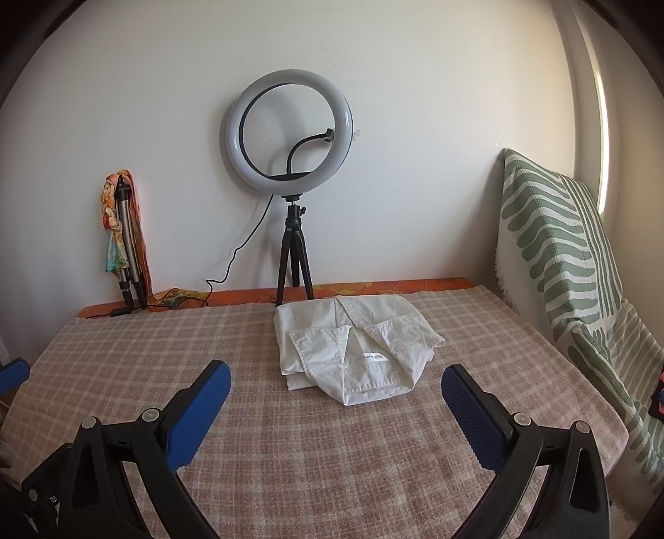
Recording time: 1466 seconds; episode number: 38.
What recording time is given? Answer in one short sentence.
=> The recording time is 1466 seconds.
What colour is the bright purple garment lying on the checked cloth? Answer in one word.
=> White
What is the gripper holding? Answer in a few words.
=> Nothing, it is empty.
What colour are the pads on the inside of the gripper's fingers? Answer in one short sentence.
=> The pads are blue.
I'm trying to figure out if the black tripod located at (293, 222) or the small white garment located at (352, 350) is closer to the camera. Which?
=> The small white garment
